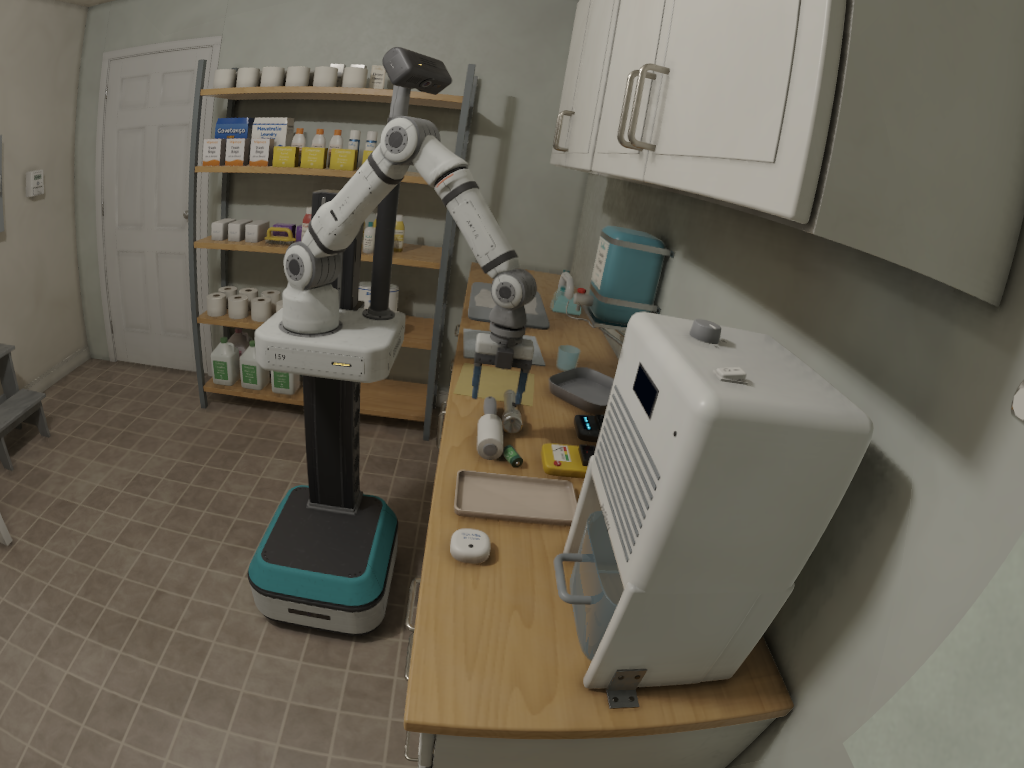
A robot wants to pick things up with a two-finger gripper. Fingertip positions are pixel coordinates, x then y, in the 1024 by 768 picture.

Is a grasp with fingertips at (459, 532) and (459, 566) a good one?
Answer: Yes

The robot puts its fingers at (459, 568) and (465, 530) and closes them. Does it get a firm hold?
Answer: Yes

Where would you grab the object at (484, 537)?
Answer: [[444, 545], [495, 553]]

